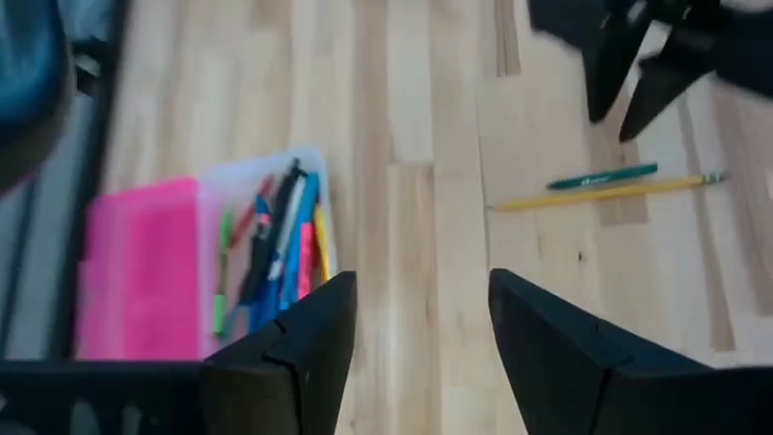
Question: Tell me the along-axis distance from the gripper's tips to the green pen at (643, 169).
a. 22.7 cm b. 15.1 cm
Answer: a. 22.7 cm

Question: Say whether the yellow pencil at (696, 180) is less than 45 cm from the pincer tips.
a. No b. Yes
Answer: b. Yes

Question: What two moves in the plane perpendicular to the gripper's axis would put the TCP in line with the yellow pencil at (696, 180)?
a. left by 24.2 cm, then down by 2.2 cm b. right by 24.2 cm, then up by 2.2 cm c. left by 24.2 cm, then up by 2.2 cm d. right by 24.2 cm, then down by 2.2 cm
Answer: d. right by 24.2 cm, then down by 2.2 cm

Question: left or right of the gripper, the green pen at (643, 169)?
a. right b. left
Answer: a. right

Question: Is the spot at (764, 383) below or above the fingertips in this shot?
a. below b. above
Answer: a. below

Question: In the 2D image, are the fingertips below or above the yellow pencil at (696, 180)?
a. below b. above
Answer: a. below

